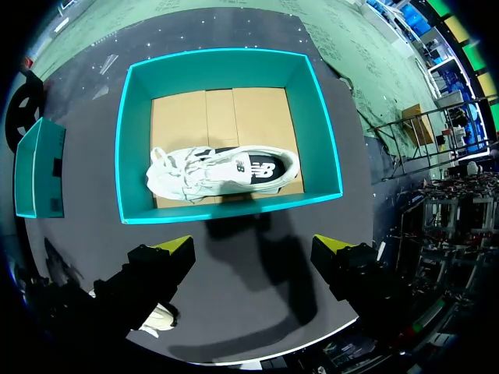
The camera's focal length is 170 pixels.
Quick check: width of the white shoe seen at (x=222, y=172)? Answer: About 7.5 cm
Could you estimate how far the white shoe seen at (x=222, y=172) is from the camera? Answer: About 26.2 cm
